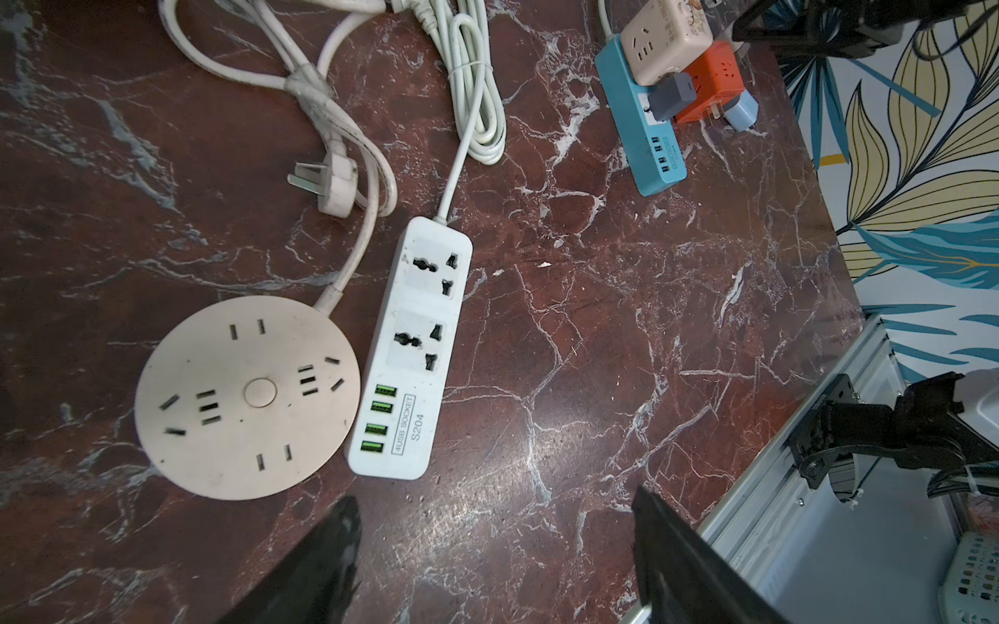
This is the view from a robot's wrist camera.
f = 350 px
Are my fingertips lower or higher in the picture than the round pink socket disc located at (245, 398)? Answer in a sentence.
In the picture, the fingertips appear lower than the round pink socket disc located at (245, 398).
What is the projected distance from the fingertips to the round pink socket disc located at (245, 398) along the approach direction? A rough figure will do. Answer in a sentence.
I'd say 3 inches.
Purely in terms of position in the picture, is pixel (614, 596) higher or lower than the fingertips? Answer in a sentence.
Pixel (614, 596) is lower in the picture.
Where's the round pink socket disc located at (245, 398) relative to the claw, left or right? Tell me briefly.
Left, that's it.
